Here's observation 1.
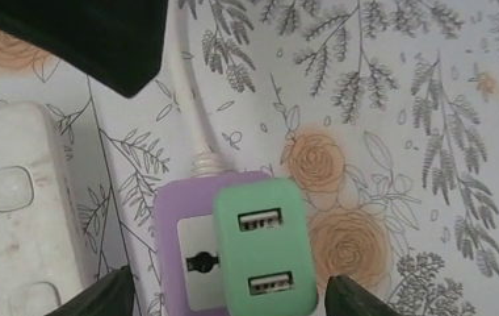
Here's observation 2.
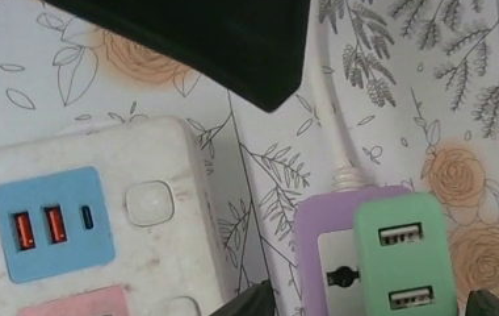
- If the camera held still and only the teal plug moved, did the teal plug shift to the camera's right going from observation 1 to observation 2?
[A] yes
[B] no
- A
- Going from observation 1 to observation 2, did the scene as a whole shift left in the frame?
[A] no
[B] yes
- A
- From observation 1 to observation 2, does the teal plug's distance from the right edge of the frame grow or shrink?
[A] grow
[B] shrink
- B
